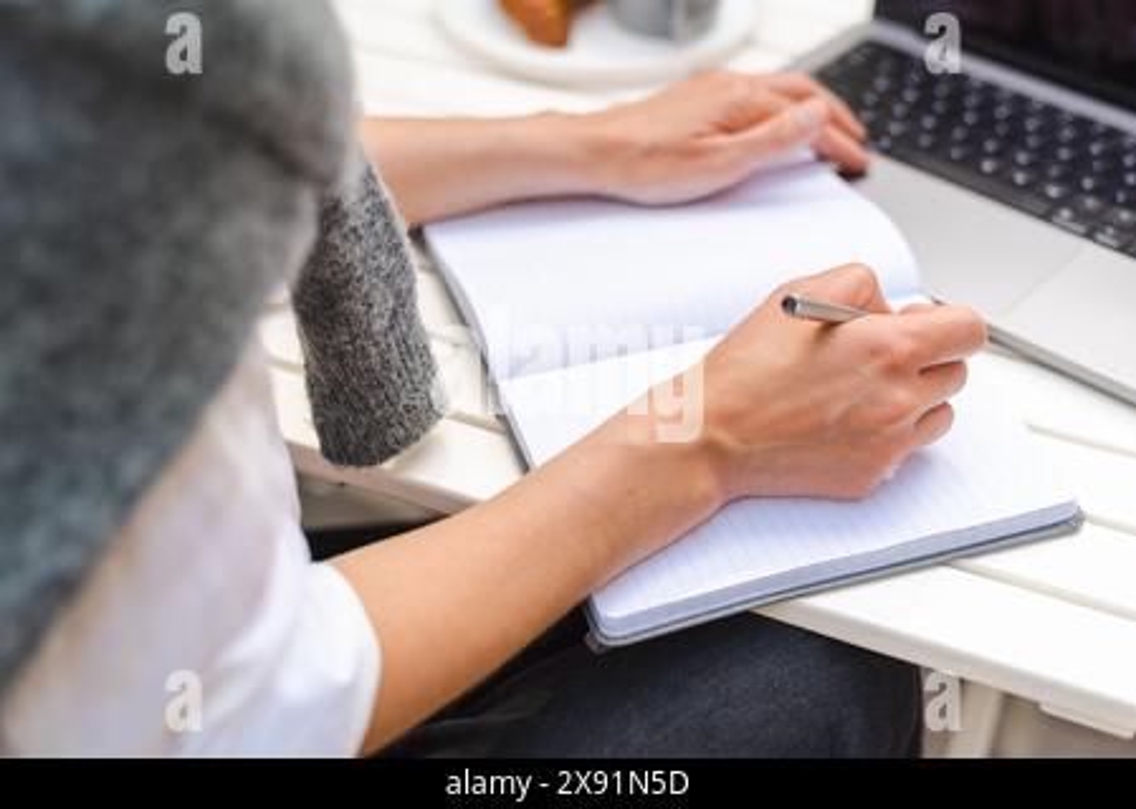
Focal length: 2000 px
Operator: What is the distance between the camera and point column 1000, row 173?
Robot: 974 millimetres
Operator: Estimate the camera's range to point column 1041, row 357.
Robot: 890 millimetres
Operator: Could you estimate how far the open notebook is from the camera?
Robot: 897 millimetres
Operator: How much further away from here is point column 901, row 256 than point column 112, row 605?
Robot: 269 millimetres
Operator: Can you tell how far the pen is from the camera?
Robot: 822 millimetres
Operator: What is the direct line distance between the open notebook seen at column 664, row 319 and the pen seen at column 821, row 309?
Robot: 96 millimetres
